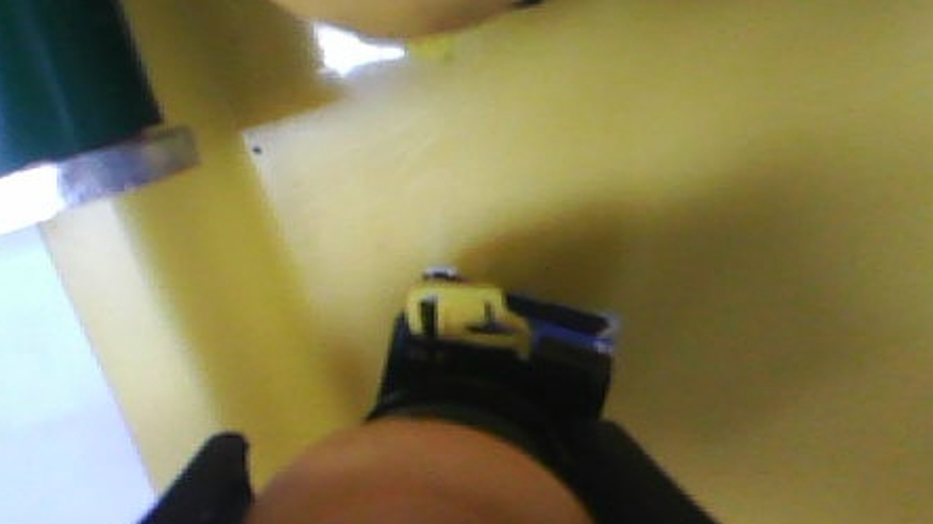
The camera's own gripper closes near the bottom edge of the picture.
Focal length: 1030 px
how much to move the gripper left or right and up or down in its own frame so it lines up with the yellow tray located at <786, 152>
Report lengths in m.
Right: 0.059 m / up: 0.023 m
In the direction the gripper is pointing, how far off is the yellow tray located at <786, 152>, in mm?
Approx. 67 mm
